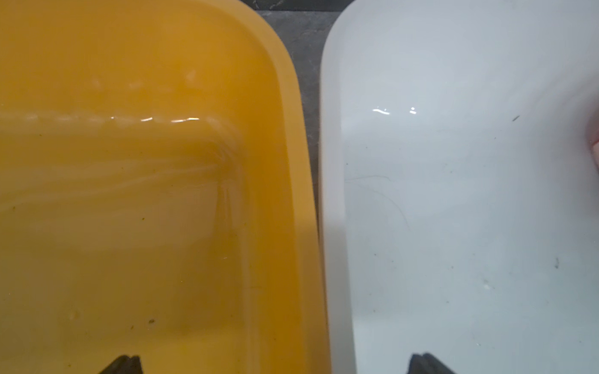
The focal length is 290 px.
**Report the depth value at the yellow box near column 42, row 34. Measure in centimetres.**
12.1 centimetres

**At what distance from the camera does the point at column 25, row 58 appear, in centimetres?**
12.8 centimetres

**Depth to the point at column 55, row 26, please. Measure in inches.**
4.7 inches

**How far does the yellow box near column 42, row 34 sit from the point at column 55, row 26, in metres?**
0.008 metres

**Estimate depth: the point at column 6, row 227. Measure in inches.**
5.4 inches

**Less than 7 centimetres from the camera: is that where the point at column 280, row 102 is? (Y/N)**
N

